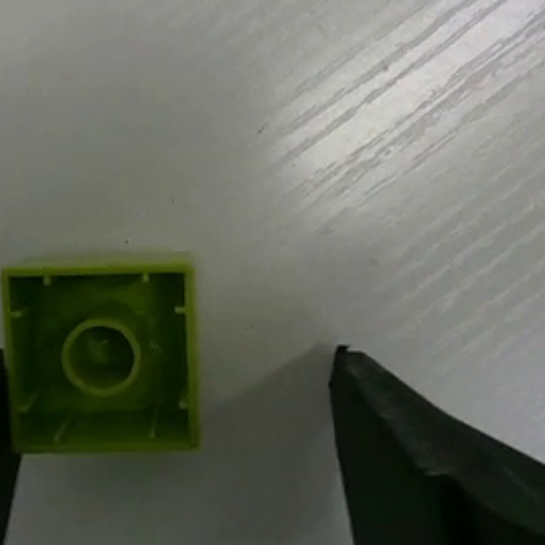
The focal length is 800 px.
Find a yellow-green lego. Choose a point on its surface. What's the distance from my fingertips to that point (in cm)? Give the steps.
Where the fingertips would meet: pixel (176, 367), depth ~ 14.9 cm
Yellow-green lego: pixel (104, 379), depth ~ 13.5 cm
Forward = object depth - fingertip depth = 13.5 - 14.9 = -1.4 cm
Right of the fingertips ~ -1.2 cm
Down from the fingertips ~ 0.1 cm
Total distance = sqrt(forward**2 + right**2 + down**2) = sqrt((-1.4)**2 + (-1.2)**2 + 0.1**2) = 1.8 cm
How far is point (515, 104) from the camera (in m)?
0.144
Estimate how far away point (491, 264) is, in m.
0.148
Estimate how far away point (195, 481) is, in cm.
15.4
